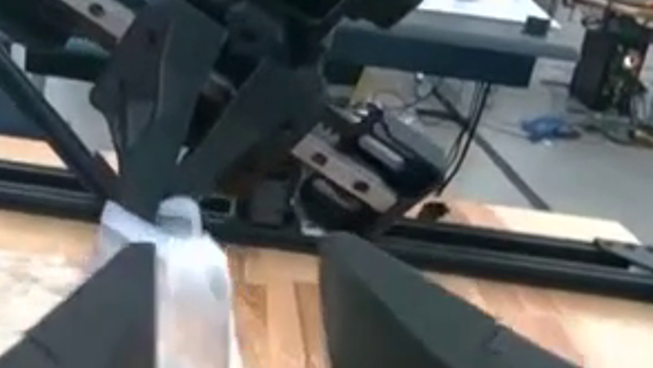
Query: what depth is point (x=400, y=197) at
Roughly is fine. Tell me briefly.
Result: Depth: 295 mm.
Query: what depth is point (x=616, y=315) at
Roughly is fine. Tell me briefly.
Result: The camera is 686 mm from point (x=616, y=315).
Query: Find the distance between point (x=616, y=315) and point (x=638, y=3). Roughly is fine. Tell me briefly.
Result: Around 4287 mm, point to point.
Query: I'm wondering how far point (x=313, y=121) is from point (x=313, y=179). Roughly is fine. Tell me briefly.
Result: Looks like 49 mm.
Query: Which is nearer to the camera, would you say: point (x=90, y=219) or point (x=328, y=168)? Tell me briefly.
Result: Point (x=328, y=168) is in front.
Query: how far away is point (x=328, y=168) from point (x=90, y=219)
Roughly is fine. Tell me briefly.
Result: ~423 mm
